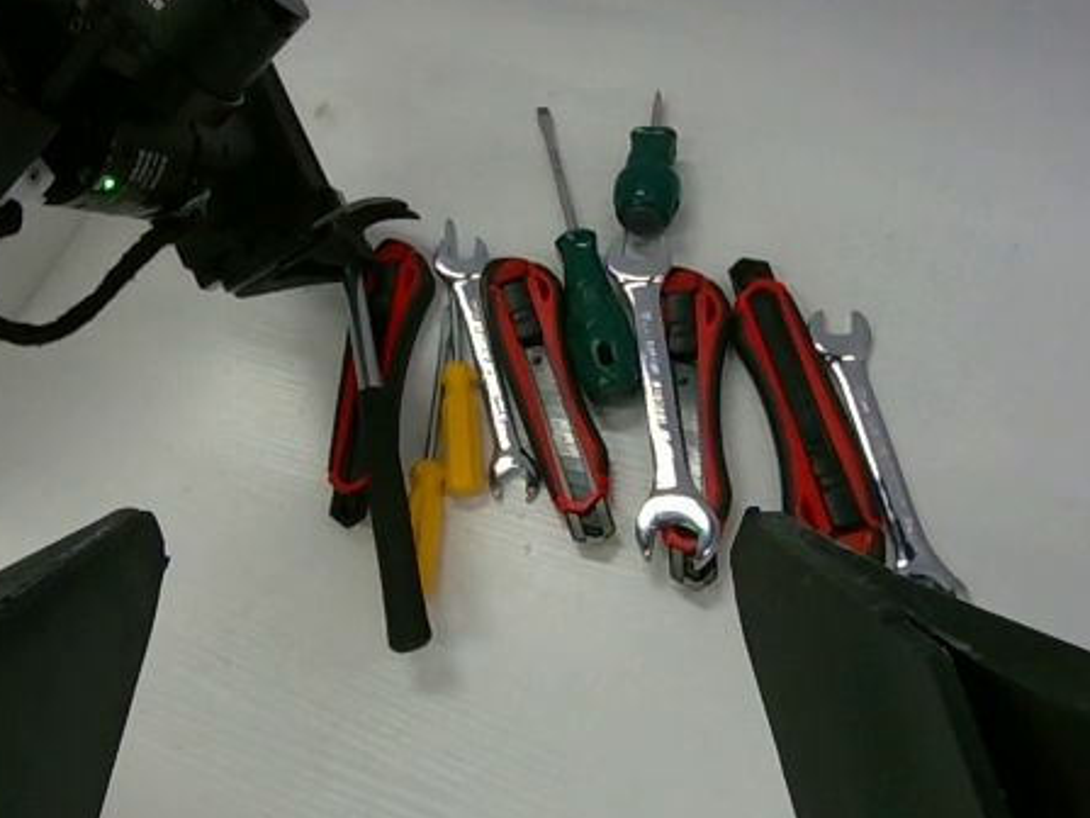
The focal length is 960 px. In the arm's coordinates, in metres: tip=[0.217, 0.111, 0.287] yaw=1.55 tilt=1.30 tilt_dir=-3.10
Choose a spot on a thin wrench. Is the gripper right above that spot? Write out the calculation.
Thin wrench: pixel (847, 351)
Spot straight below the gripper: (599, 729)
Error right in the picture ~ 0.126 m
Error up in the picture ~ 0.163 m
Picture right, in the arm's axes = (cos(yaw), sin(yaw)) = (cos(1.55), sin(1.55)) = (0.021, 1.000)
Picture up, in the arm's axes = (-sin(yaw), cos(yaw)) = (-1.000, 0.021)
Move = error right * picture right + error up * picture up = 0.126 * (0.021, 1.000) + 0.163 * (-1.000, 0.021) = (-0.160, 0.129) m
Goal = tip + move = (0.217, 0.111) + (-0.160, 0.129) = (0.057, 0.240) m
Length of the move = sqrt((-0.160)**2 + 0.129**2) = 0.206 m
Lined up (within 0.02 m)? 0.206 >= 0.02, so no
